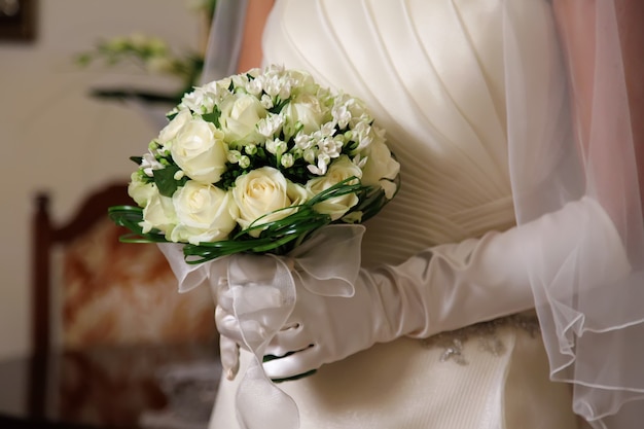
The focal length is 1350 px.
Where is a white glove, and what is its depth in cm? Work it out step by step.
Pixel: (420, 294)
Edges: (225, 365), (605, 223)
Size in pixels = √((605 − 225)² + (365 − 223)²) = 406 px
Real size ≈ 36.3 cm
Depth = focal length × real size / size in pixels = 1350 × 36.3 / 406 = 120.7 cm
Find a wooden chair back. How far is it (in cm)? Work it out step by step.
Pixel: (108, 282)
Edges: (32, 228), (215, 340)
Size in pixels = √((215 − 32)² + (340 − 228)²) = 215 px
Real size ≈ 40.1 cm
Depth = focal length × real size / size in pixels = 1350 × 40.1 / 215 = 251.8 cm
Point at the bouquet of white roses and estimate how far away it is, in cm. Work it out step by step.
Pixel: (258, 167)
Edges: (110, 208), (384, 138)
Size in pixels = √((384 − 110)² + (208 − 138)²) = 283 px
Real size ≈ 23.4 cm
Depth = focal length × real size / size in pixels = 1350 × 23.4 / 283 = 111.6 cm
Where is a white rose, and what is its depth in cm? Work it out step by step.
Pixel: (265, 197)
Edges: (236, 203), (303, 188)
Size in pixels = √((303 − 236)² + (203 − 188)²) = 69 px
Real size ≈ 5.6 cm
Depth = focal length × real size / size in pixels = 1350 × 5.6 / 69 = 109.6 cm
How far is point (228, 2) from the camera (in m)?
1.617
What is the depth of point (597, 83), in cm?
116.4
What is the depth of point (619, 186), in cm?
117.1
